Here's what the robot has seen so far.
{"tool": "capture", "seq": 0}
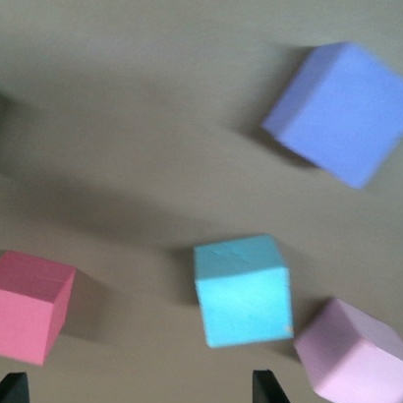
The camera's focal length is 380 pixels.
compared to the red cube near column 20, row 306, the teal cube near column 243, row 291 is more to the right in this shot.
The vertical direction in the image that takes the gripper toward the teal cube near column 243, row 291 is up.
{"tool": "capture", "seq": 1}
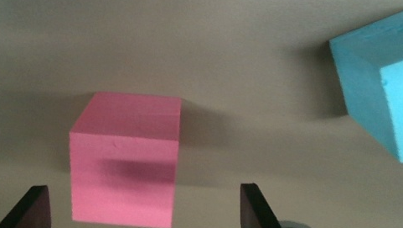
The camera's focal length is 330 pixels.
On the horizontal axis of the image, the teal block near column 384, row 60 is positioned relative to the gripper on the right.
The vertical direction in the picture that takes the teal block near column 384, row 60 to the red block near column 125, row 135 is down.
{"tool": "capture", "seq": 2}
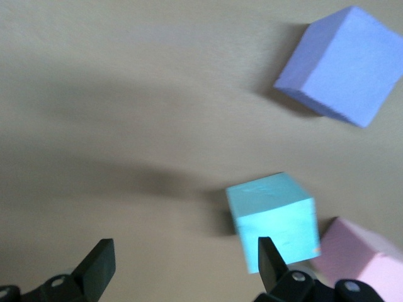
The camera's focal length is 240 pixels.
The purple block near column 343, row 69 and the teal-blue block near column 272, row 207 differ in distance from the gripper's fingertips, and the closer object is the teal-blue block.
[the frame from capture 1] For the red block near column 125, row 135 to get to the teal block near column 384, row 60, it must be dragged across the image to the right.
